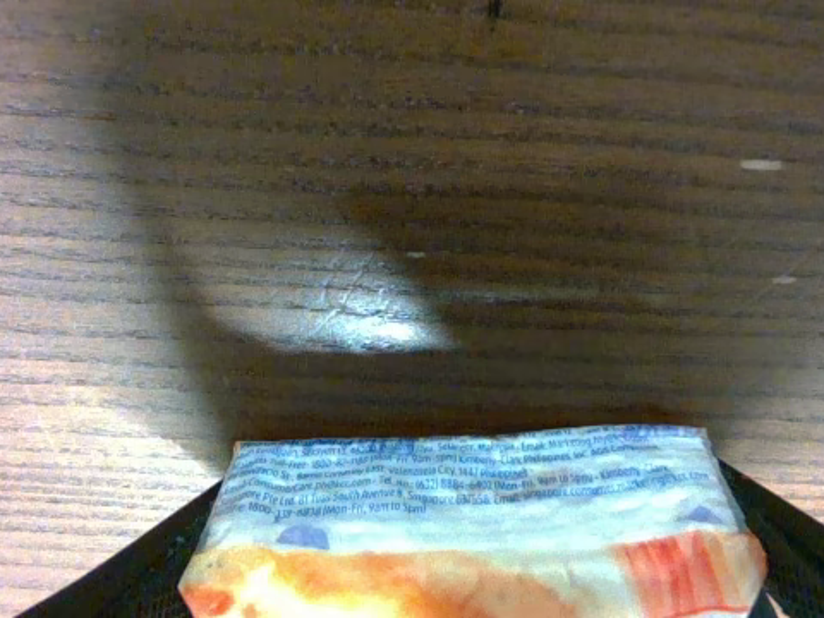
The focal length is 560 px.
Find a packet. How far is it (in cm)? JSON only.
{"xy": [560, 522], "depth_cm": 7.0}
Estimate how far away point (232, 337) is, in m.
0.080
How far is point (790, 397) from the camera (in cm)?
8.7
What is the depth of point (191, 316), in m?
0.078
